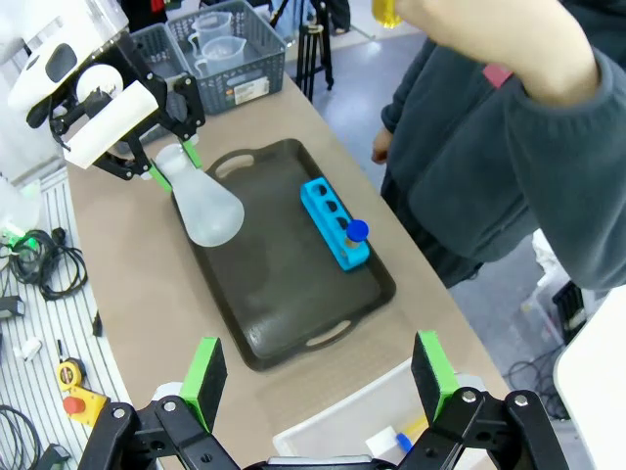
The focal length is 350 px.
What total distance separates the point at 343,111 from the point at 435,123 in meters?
1.591

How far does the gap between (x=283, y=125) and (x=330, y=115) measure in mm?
1364

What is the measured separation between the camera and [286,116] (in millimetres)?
782

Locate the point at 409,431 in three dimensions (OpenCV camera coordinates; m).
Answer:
(0.161, 0.318, 0.525)

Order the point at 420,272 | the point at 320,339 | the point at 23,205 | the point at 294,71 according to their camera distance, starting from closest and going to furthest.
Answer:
the point at 320,339 → the point at 420,272 → the point at 23,205 → the point at 294,71

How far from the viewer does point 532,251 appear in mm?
1717

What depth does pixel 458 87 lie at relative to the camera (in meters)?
0.497

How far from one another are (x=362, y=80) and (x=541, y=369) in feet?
6.639

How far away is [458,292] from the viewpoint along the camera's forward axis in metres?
1.608

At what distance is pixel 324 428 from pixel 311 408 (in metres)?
0.040

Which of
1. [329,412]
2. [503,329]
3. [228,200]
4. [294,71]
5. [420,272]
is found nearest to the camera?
[228,200]

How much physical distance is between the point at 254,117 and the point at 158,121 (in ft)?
1.621

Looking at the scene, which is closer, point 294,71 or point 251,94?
point 251,94

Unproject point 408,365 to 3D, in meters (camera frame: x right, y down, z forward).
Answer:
(0.162, 0.212, 0.570)

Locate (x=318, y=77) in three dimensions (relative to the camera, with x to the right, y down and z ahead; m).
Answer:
(0.030, -1.070, 2.158)

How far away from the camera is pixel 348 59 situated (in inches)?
89.17

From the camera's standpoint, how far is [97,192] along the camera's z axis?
2.221ft

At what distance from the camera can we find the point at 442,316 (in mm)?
610

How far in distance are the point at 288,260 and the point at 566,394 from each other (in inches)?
25.25

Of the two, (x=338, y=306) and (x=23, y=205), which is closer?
(x=338, y=306)

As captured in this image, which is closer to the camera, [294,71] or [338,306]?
[338,306]

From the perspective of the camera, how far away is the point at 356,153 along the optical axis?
192.1cm

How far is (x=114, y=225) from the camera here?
64.8cm
